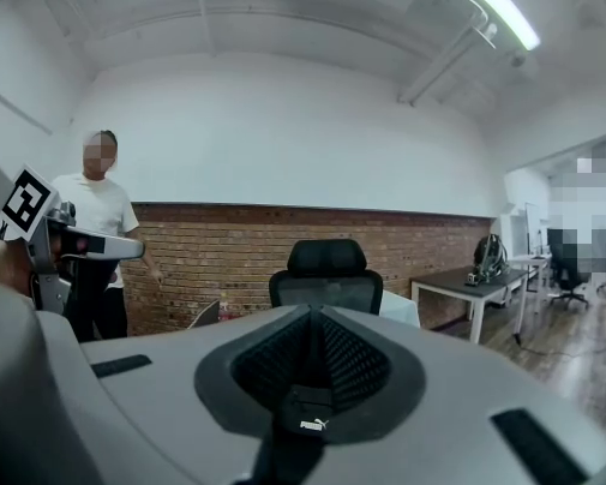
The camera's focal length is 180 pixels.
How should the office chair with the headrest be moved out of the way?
Push it gently by its backrest.
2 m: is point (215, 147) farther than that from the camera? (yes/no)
No.
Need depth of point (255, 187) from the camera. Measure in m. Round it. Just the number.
1.2
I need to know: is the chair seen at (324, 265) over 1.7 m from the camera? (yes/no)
No.
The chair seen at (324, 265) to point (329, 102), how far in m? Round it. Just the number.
1.5
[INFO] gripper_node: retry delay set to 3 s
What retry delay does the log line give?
The log line gives a retry delay of 3 s.
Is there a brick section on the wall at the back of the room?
Yes, the lower part of the back wall is brick.
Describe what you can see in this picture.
A wide-angle view of a room shows a grey surface with a black mesh-lined opening up close, a person in a white T-shirt on the left, a black office chair in the middle and desks on the right.
